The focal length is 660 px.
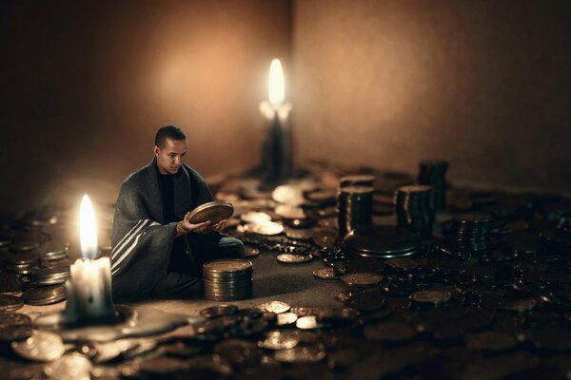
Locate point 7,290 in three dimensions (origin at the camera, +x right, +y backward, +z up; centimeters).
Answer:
(-185, -441, -67)

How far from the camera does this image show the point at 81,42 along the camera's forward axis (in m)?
6.27

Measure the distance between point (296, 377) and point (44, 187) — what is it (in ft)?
12.9

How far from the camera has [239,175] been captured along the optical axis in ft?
26.1

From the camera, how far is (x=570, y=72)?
6707mm

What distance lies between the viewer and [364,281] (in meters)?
4.43

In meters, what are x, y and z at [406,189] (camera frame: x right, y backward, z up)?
(1.02, -5.58, 0.00)

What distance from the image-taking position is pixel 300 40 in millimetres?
8812

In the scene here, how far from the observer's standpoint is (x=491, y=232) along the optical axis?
5578 mm

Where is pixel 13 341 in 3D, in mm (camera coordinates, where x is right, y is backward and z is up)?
(-1471, -3598, -822)

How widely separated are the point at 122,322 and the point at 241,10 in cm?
516

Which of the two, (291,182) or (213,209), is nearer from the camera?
(213,209)

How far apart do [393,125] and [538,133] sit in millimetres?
1751

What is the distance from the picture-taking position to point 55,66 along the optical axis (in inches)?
241

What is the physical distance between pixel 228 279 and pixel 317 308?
60 cm

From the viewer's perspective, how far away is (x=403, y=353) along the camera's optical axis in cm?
334

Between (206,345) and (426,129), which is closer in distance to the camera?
(206,345)

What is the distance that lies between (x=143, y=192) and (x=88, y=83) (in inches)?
102

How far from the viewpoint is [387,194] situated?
6891 millimetres

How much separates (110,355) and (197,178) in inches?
57.9

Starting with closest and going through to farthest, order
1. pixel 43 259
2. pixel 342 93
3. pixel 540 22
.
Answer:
1. pixel 43 259
2. pixel 540 22
3. pixel 342 93

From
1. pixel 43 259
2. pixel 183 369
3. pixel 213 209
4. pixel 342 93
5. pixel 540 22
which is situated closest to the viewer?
pixel 183 369

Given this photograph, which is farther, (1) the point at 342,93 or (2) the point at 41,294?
(1) the point at 342,93
